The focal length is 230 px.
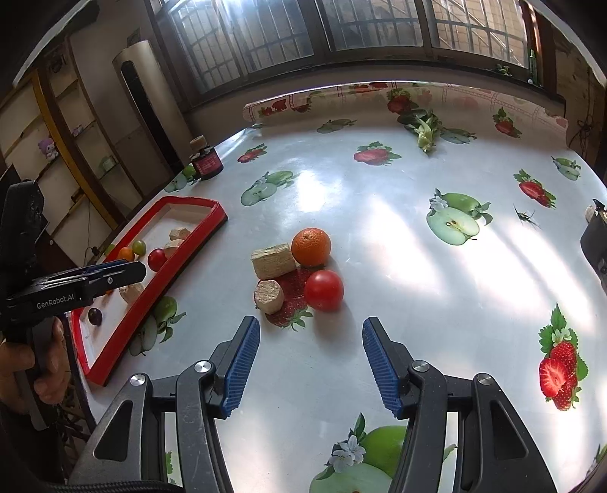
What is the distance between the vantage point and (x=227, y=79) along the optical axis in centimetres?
147.5

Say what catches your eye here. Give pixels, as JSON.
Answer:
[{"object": "dark plum", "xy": [95, 316]}]

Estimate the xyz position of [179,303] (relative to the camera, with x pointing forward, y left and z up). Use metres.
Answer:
(0.234, 0.148, -0.048)

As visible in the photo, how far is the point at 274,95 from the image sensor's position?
4.173 feet

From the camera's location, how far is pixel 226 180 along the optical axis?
0.408 meters

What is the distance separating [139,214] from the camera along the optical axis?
0.397m

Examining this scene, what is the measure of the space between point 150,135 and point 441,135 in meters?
2.119

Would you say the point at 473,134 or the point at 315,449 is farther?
the point at 473,134

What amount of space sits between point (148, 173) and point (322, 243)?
2.211 m

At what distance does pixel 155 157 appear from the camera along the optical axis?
5.392 ft

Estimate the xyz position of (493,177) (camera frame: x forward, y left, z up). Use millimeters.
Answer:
(241, -264, 120)

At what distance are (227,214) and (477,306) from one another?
0.326m

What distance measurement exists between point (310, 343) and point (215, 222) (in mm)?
207

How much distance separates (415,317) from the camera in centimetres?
16.4

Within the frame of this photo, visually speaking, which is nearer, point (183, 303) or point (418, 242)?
point (418, 242)

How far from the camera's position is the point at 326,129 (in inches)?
18.13

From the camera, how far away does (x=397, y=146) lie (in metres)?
0.340

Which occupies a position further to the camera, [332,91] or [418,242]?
[332,91]
